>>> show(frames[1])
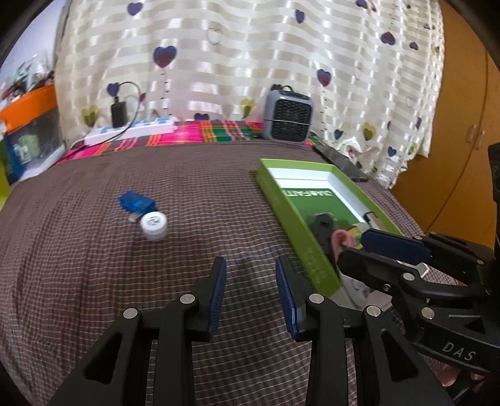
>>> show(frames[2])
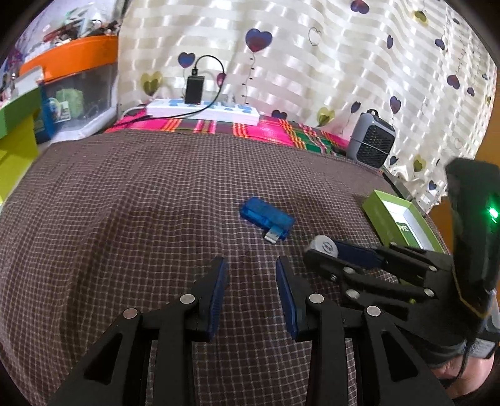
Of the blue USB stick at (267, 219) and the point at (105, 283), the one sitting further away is the blue USB stick at (267, 219).
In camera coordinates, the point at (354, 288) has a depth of 10.1 cm.
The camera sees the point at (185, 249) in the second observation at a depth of 15.5 cm.
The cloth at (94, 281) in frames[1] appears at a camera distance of 13.0 cm.
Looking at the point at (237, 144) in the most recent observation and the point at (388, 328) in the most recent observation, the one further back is the point at (237, 144) in the most recent observation.
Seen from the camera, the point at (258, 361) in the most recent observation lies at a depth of 10.4 cm.
